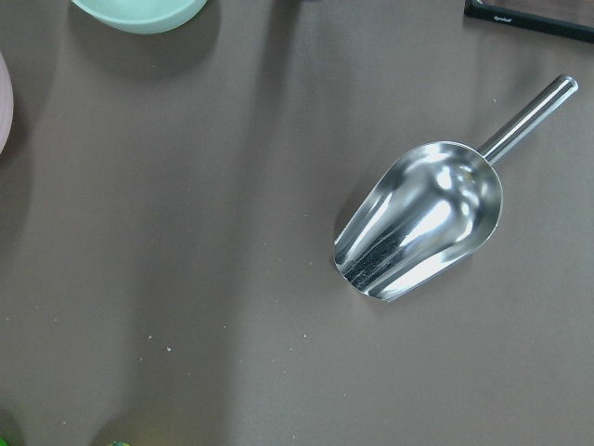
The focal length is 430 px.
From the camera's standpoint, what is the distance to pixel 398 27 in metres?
0.391

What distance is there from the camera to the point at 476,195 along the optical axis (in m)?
0.346

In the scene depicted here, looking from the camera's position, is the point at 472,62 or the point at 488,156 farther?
the point at 472,62

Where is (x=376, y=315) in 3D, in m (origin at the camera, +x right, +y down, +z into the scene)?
(0.069, 0.082, 0.376)

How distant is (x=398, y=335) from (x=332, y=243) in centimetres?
9.9

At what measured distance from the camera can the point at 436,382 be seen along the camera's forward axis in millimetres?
375

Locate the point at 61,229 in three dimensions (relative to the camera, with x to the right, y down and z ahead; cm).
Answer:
(-20.5, 0.7, 37.2)

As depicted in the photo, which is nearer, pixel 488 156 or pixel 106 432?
pixel 488 156

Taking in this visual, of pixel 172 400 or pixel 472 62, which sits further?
pixel 472 62

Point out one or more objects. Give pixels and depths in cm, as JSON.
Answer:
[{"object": "metal scoop", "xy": [423, 218], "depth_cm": 35.2}]

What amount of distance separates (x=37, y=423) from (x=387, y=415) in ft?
0.980

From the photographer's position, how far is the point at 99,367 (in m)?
0.367

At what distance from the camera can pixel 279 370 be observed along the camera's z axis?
1.218 ft

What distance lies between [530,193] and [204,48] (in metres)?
0.320

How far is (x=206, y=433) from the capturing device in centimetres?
36.7

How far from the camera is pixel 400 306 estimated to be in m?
0.377

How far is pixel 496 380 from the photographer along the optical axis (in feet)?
1.235

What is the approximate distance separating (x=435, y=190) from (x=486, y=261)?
0.287ft
